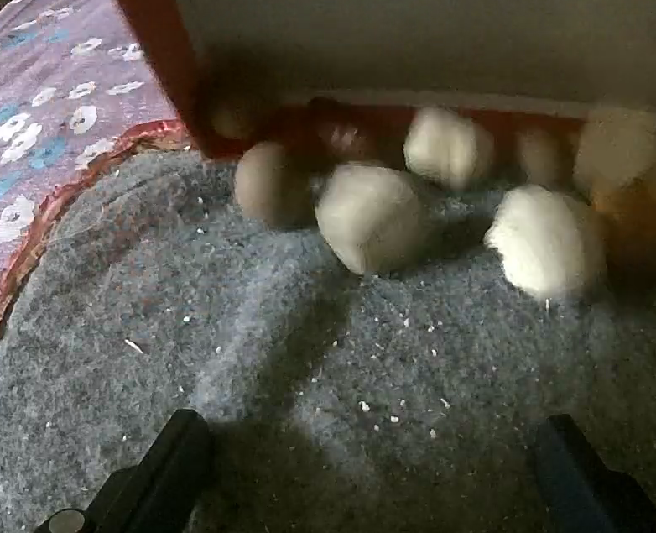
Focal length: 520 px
(1) Let me know the depth of point (x=485, y=240). No need to be exact.
Solution: 151 millimetres
(2) What's the z-distance of point (x=429, y=467) from the camera? No need to be exact.
Solution: 109 millimetres
(3) Point (x=17, y=227) to point (x=485, y=240), how far? No need to be exact.
Solution: 179 millimetres
(4) How much further from the camera does point (x=17, y=227) appear to be than point (x=309, y=496)? No need to be exact.
Solution: 79 millimetres
(5) Is point (x=599, y=244) nearer the camera than point (x=249, y=281) is? Return a boolean.
Solution: True
(6) Next, the distance between point (x=429, y=467) and point (x=309, y=496). No need to be exact.
Solution: 28 millimetres
(7) In this picture, how far from the camera is point (x=12, y=395)? No need to be exact.
Solution: 126 millimetres
